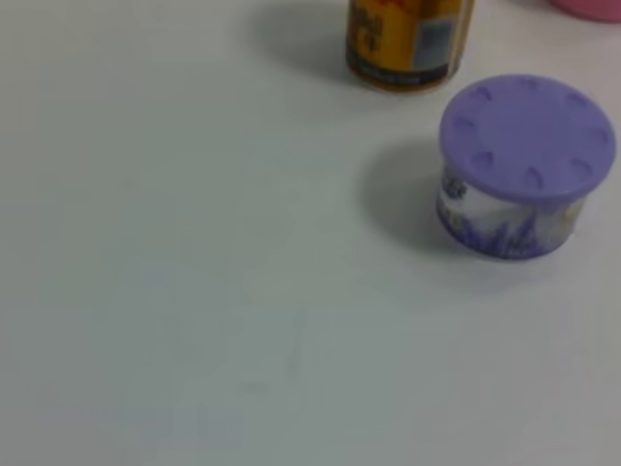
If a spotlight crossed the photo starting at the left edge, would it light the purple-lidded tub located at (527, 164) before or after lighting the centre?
after
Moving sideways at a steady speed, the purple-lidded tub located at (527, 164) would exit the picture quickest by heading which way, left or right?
right
